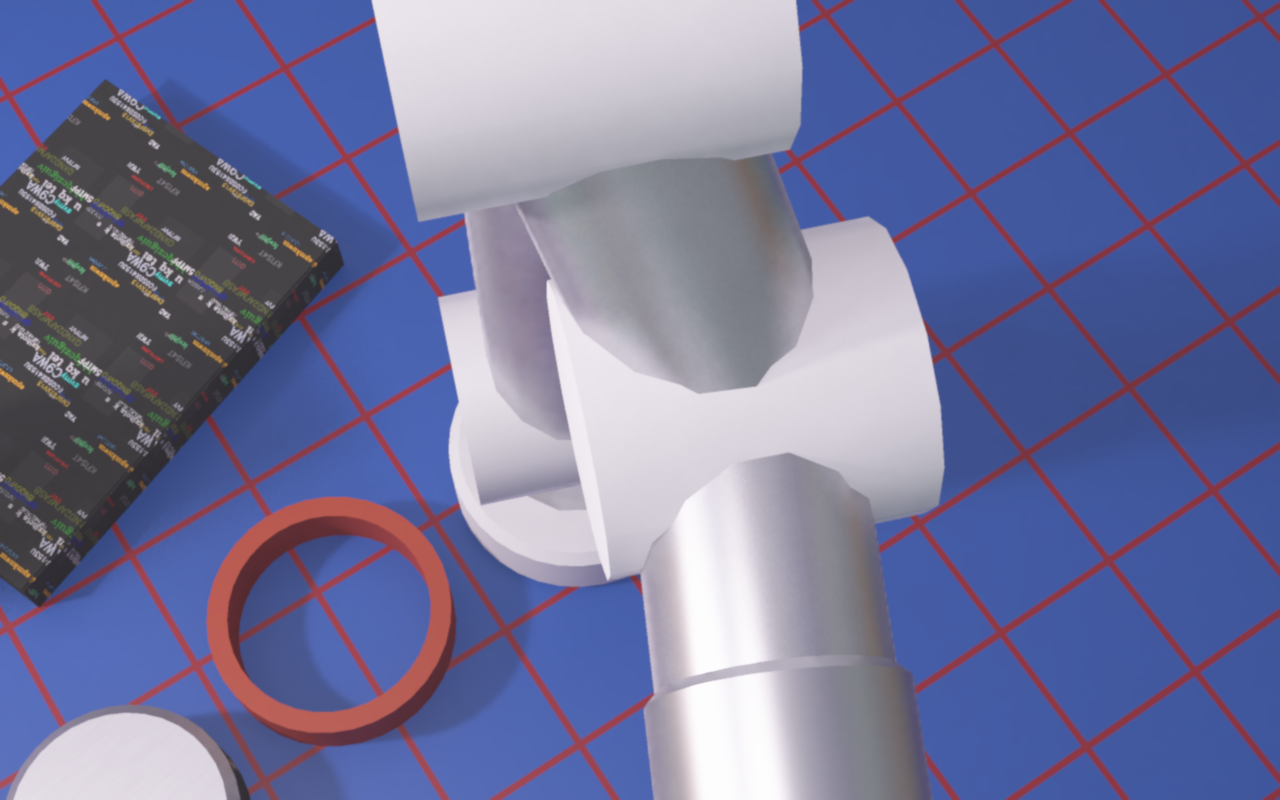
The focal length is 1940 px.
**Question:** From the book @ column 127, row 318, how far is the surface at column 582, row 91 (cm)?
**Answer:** 43.9

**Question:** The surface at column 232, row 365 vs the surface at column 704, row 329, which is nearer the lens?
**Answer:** surface at column 704, row 329

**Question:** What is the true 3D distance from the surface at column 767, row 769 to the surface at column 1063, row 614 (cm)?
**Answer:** 36.3

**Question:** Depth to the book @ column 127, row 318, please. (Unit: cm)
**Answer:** 77.1

